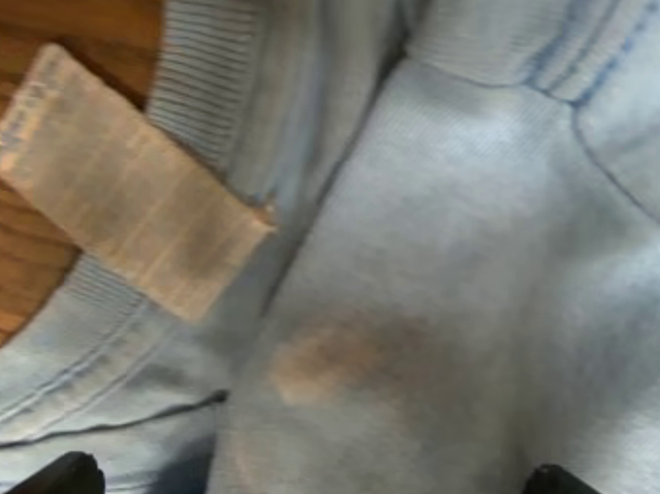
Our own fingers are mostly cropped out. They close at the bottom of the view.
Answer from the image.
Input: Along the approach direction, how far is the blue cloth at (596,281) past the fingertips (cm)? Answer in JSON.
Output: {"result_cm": 2.1}
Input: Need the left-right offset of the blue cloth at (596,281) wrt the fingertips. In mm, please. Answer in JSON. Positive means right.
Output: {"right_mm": 47}
